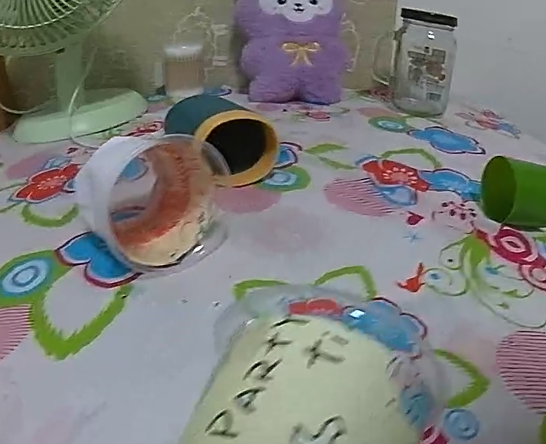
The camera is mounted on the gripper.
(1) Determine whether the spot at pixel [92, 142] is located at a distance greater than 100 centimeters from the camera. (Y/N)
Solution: N
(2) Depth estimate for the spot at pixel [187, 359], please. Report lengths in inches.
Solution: That's 7.9 inches.
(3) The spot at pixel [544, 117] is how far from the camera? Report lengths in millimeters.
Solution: Maybe 773 millimeters.
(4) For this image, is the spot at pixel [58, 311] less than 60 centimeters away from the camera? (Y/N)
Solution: Y
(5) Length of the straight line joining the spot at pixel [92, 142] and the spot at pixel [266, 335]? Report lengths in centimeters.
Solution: The distance is about 42.8 centimeters.
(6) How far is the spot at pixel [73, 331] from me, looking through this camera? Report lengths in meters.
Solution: Roughly 0.218 meters.
